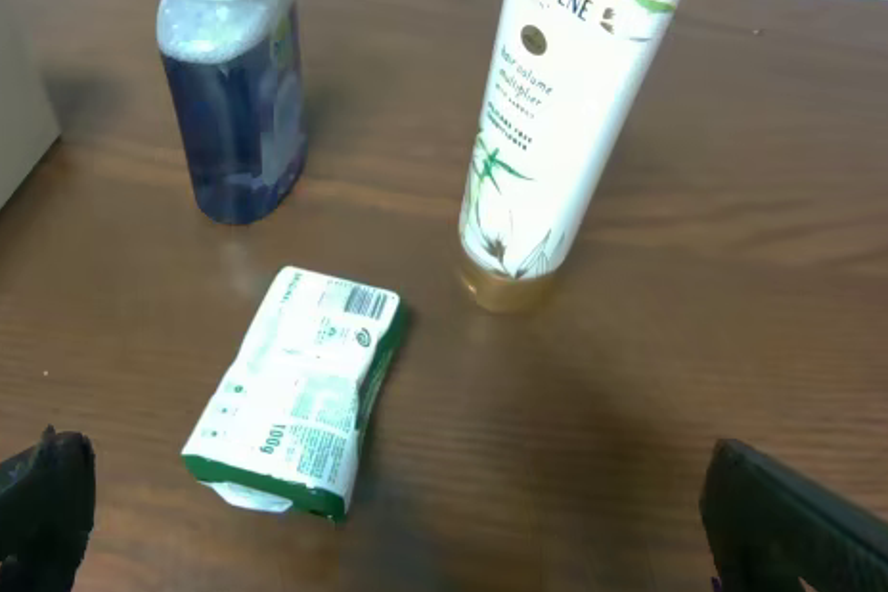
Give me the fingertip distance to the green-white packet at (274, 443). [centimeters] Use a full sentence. The separation between the fingertips and the green-white packet measures 11.2 centimetres.
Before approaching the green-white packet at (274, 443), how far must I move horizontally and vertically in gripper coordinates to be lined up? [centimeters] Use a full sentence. In the gripper frame, pointing the fingers straight at the green-white packet at (274, 443) calls for a shift of 3.8 centimetres left and 6.4 centimetres down.
